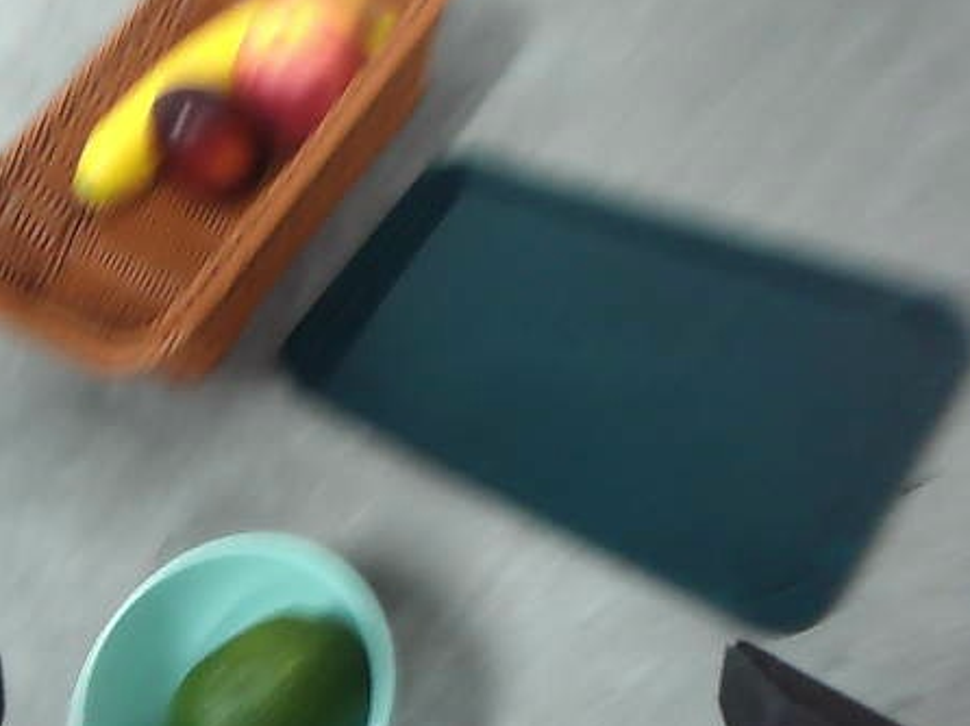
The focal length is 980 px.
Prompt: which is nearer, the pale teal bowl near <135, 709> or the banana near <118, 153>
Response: the pale teal bowl

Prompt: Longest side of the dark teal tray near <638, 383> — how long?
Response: 27.4 centimetres

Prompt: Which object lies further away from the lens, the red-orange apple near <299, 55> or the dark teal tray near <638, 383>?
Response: the red-orange apple

